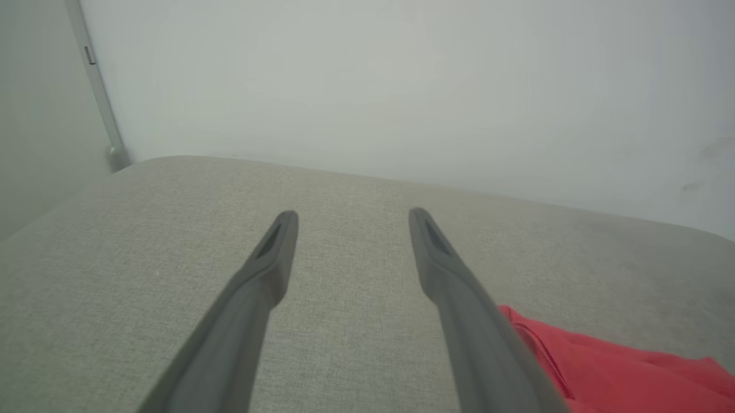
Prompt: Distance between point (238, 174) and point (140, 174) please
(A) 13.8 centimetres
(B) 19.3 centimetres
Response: A

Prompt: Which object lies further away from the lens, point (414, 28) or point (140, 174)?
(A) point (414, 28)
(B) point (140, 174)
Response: A

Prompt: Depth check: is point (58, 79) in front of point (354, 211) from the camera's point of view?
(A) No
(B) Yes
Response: A

